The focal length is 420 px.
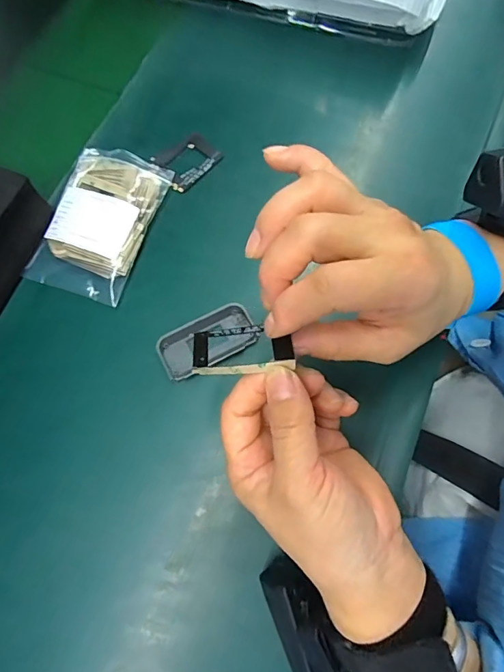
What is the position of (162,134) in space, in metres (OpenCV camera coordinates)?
(-0.084, -0.190, 0.401)

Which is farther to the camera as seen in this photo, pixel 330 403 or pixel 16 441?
pixel 16 441

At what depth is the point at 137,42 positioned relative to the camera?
0.452 metres

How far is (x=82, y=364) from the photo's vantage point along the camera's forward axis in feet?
1.085

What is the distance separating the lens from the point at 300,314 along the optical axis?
19.9 cm

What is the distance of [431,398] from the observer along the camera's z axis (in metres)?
0.447

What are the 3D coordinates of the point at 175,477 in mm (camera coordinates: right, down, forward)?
(-56, 103, 309)

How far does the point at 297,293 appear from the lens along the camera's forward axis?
7.73 inches

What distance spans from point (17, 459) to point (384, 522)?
25.3cm

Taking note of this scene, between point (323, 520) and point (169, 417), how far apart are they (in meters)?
0.163

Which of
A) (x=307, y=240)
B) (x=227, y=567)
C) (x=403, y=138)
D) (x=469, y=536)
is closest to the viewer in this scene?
(x=307, y=240)

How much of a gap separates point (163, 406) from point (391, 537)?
184 mm

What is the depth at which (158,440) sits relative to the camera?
1.043ft

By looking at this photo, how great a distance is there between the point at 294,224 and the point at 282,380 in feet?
0.248

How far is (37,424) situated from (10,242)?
0.464 feet

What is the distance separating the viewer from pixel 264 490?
21.8 cm

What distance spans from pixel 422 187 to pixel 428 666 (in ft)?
1.142

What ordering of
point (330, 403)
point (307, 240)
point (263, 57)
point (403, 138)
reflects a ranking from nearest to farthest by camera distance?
point (307, 240) → point (330, 403) → point (403, 138) → point (263, 57)

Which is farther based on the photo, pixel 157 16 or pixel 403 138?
pixel 157 16

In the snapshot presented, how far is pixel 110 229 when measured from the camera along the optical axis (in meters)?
0.347

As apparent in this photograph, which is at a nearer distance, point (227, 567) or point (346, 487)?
point (346, 487)

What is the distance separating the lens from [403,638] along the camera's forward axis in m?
0.203

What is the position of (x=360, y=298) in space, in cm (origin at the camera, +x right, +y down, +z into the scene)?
(4.8, -1.7, 18.9)
